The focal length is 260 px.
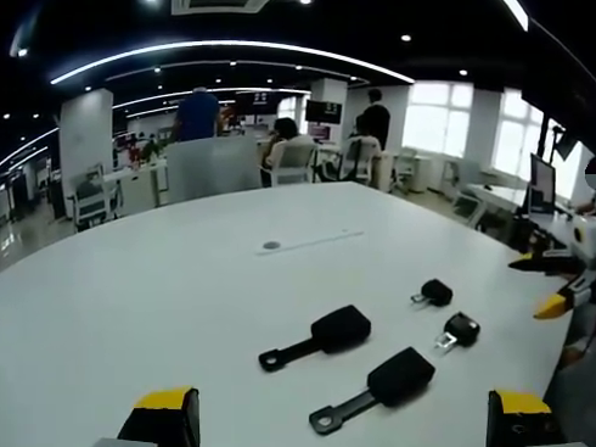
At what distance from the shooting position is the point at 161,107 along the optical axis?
558.4 cm

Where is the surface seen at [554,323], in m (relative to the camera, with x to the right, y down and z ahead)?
(0.512, 0.177, 0.295)

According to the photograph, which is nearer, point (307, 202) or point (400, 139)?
point (307, 202)

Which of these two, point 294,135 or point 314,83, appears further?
point 314,83

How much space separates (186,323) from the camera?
1.170ft

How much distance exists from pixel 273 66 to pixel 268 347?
6.101m

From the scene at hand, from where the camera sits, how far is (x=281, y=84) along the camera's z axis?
623.2cm

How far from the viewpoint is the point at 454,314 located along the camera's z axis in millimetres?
327

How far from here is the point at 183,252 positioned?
58.1cm

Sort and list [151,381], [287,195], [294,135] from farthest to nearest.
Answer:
[294,135], [287,195], [151,381]

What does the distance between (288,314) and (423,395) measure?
22.9cm

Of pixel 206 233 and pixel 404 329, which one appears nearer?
pixel 404 329

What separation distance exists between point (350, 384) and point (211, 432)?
174 mm

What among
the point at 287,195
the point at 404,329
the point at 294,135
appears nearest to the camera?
the point at 404,329

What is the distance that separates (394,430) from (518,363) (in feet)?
0.780

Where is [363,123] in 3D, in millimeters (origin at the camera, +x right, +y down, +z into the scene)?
(726, -1222, 2871)

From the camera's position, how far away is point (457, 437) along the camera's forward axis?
6.36 inches

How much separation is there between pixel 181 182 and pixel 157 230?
41.7 centimetres

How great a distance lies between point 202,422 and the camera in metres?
0.205

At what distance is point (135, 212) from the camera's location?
2.655 m

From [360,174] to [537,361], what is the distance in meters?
2.851

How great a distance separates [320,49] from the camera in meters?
4.022

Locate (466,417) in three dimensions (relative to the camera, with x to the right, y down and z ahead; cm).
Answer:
(18.7, 21.6, 18.3)
